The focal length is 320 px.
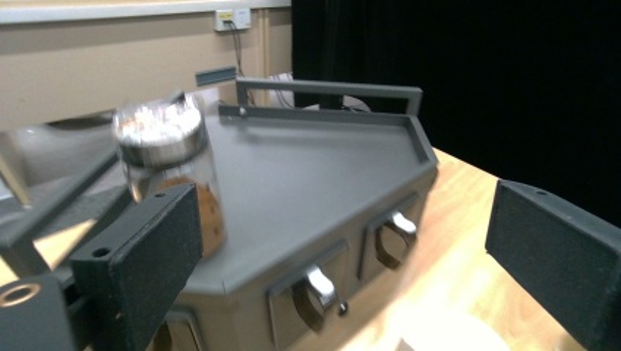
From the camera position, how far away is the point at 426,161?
326mm

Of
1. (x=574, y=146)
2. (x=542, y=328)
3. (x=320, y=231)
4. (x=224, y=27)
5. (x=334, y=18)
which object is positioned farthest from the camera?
(x=224, y=27)

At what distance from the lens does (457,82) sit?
3.353ft

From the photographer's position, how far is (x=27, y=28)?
114.6 cm

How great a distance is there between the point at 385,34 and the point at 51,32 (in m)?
1.27

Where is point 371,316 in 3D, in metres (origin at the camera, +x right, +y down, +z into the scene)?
(0.065, 0.151, 0.339)

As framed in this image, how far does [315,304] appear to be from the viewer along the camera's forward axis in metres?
0.24

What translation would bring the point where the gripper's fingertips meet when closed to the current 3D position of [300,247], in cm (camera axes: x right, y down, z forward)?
(-1.6, 4.3, 10.8)

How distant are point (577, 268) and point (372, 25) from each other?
1353 millimetres

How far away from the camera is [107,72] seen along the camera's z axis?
137.9 centimetres

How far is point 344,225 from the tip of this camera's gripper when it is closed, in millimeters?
138

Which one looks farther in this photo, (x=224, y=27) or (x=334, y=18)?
(x=224, y=27)

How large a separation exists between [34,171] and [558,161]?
86.44 inches

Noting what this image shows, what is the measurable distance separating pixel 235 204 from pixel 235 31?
1.56 m

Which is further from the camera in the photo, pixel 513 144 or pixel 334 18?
pixel 334 18

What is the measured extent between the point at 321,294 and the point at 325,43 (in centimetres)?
127.8

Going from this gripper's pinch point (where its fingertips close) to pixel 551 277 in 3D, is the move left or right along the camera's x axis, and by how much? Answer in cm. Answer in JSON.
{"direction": "right", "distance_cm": 4.8}

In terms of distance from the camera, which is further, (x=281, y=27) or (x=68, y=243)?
(x=281, y=27)

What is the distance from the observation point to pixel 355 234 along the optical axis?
26.4 cm

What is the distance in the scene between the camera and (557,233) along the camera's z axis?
73 millimetres

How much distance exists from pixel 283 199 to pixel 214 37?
1.53m

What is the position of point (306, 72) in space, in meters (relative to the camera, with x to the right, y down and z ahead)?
(-0.018, -0.469, 1.437)

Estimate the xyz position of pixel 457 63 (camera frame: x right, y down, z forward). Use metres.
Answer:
(0.467, -0.358, 1.007)

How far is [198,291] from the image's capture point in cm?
19.0

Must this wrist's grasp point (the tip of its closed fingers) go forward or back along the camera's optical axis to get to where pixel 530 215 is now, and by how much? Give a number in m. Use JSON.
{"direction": "back", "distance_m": 0.033}

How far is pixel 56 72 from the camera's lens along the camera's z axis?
1267mm

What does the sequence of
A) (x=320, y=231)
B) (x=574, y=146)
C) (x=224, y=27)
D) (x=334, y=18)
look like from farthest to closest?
(x=224, y=27) > (x=334, y=18) > (x=574, y=146) > (x=320, y=231)
